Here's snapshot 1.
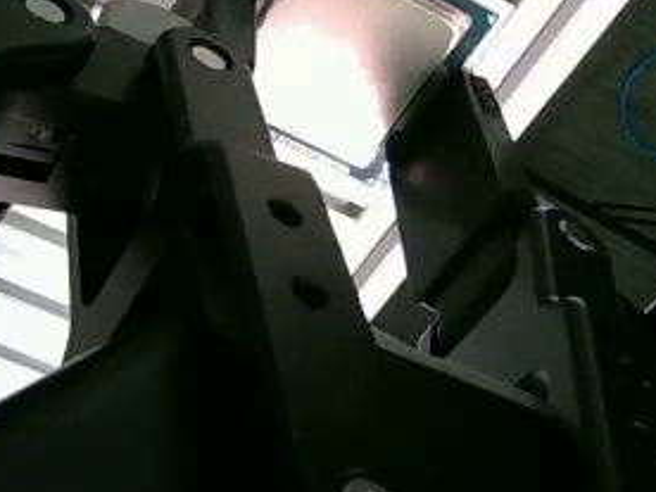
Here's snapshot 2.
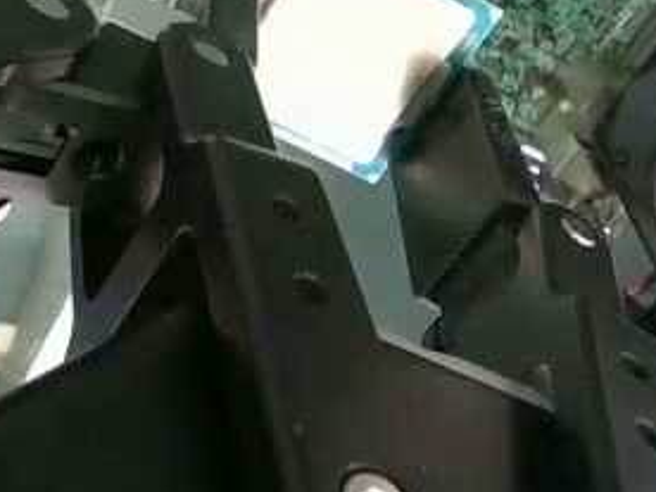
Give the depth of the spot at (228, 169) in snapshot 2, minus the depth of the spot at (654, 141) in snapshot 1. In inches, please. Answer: -53 inches
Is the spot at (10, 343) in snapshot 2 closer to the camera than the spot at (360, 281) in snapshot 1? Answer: yep
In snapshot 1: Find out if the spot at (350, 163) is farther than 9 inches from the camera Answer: nope
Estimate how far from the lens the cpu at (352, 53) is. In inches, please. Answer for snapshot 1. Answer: 6 inches
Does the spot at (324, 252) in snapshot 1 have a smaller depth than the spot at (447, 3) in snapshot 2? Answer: yep
